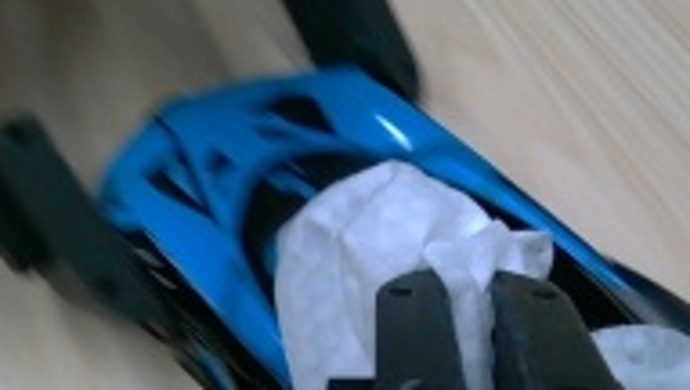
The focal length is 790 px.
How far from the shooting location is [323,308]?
0.092m

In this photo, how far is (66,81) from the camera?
0.618ft

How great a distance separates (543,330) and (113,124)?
0.129 m

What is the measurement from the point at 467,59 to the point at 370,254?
0.132 m

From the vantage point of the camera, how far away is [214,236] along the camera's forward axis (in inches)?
5.37

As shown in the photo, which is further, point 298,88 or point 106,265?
point 298,88

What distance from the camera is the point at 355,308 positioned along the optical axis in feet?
0.292

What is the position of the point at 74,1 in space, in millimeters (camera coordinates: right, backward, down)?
(-68, -207, -48)

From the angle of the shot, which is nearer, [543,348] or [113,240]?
[543,348]

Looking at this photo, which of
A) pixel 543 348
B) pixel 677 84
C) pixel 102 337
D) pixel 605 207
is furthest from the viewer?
pixel 677 84

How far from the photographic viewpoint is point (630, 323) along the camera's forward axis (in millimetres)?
123

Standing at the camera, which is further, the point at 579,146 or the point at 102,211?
the point at 579,146

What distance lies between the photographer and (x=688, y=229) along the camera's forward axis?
18.0 cm

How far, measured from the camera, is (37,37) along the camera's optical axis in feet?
0.646

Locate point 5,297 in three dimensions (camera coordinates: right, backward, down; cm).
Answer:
(-6.4, -14.9, 2.0)

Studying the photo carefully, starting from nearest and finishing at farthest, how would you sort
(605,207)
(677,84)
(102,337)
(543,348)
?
(543,348), (102,337), (605,207), (677,84)

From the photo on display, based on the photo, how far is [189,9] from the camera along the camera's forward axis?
211 mm

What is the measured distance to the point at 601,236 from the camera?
0.176m

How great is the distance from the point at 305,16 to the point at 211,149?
41mm

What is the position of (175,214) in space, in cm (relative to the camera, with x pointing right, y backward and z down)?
(-2.9, -13.9, 0.4)

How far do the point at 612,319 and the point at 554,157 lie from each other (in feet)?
0.250

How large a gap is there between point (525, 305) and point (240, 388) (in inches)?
2.45

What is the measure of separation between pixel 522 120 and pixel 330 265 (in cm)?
11.8
